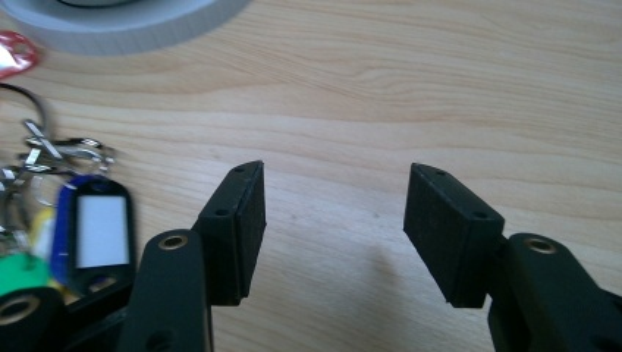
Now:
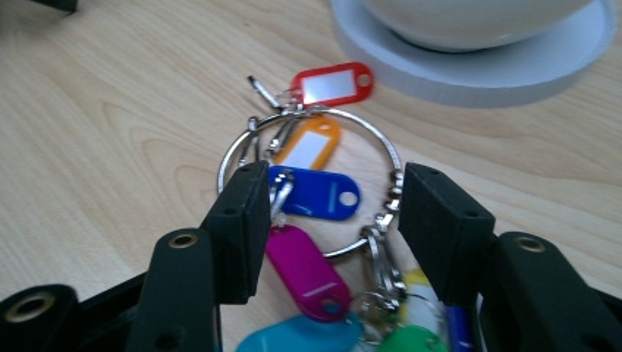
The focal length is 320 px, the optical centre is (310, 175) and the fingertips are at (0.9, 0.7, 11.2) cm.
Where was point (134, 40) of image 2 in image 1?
out of view
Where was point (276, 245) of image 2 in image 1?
out of view
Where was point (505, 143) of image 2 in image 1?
[168, 74]
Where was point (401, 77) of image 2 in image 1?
[58, 36]
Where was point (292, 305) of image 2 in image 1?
out of view
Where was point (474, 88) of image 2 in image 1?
[123, 31]
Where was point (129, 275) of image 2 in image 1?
out of view
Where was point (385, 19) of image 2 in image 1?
out of view
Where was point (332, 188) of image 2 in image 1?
out of view
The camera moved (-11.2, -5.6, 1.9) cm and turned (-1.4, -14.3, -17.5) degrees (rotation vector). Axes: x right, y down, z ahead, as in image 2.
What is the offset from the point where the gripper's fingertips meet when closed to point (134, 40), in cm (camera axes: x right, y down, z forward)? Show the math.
Same point in image 1: out of view, so can't triangulate
Estimated depth ≈ 22.5 cm
Right of the camera ≈ -12.5 cm
Down from the camera ≈ -9.6 cm
From the fingertips = (right, down, depth) - fingertips = (-12.5, -9.6, 22.5) - (0.9, 0.7, 11.2) = (-13.4, -10.3, 11.3) cm
Between the fingers? no
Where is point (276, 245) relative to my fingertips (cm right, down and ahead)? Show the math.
Same point in image 1: out of view, so can't triangulate
Estimated depth ≈ 13.1 cm
Right of the camera = (x - centre x) · depth / focal length = (276 - 310) · 13.1 / 320 = -1.4 cm
Down from the camera = (y - centre y) · depth / focal length = (245 - 175) · 13.1 / 320 = 2.9 cm
From the fingertips = (right, down, depth) - fingertips = (-1.4, 2.9, 13.1) - (0.9, 0.7, 11.2) = (-2.3, 2.2, 1.9) cm
Between the fingers? no
